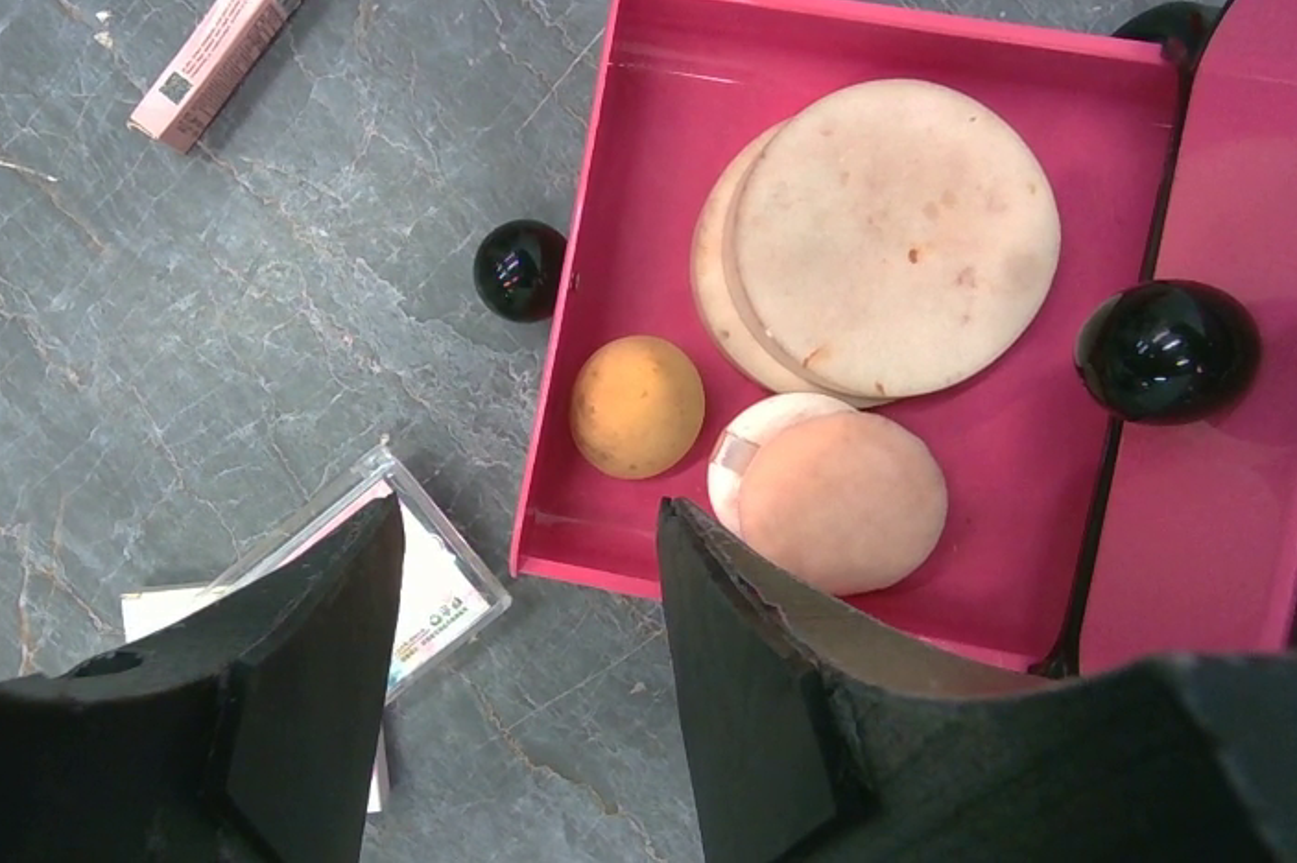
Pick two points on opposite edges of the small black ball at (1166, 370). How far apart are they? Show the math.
Physical span ≈ 2.9 cm
Edge pixels: (1166, 281), (1166, 423)
Span in the image = 423 − 281 = 142 px
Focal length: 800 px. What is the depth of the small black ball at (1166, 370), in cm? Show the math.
Distance = focal length × physical span ÷ span in the image = 800 × 2.9 ÷ 142 = 16.3 cm
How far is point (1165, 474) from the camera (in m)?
0.176
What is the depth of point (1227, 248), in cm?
17.0
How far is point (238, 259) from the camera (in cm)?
26.5
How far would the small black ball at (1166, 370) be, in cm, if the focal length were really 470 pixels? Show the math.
Distance = focal length × physical span ÷ span in the image = 470 × 2.9 ÷ 142 = 9.6 cm
